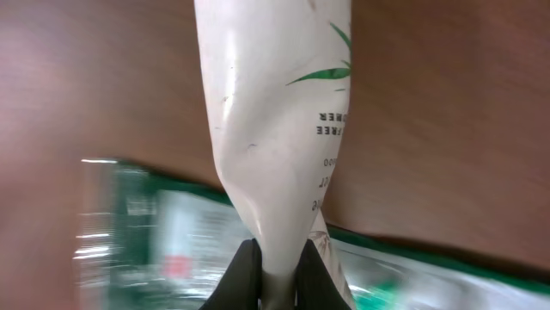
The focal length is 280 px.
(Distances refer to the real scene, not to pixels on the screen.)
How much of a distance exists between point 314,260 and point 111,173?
0.454 feet

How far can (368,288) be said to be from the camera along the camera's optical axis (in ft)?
0.514

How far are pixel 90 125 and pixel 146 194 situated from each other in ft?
0.163

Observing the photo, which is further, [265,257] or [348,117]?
[348,117]

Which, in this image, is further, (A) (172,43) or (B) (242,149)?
(A) (172,43)

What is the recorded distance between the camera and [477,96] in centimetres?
12.7

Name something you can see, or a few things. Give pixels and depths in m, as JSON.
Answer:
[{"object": "white tube", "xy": [275, 112], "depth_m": 0.079}]

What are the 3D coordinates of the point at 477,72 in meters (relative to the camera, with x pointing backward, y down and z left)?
(-0.124, -0.036, -0.092)

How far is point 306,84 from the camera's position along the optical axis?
0.262 feet

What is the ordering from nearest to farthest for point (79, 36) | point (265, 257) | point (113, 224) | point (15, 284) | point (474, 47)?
1. point (265, 257)
2. point (474, 47)
3. point (79, 36)
4. point (113, 224)
5. point (15, 284)

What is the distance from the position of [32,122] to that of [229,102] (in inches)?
6.05

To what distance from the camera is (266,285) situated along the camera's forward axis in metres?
0.074

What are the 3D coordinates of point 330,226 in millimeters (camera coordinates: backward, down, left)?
(-154, 40, -32)

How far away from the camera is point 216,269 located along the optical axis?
17.3cm

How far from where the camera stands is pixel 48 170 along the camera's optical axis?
16.9cm

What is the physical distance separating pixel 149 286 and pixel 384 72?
0.190m

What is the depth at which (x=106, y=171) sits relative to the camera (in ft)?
0.537

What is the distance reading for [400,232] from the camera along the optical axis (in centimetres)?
15.0
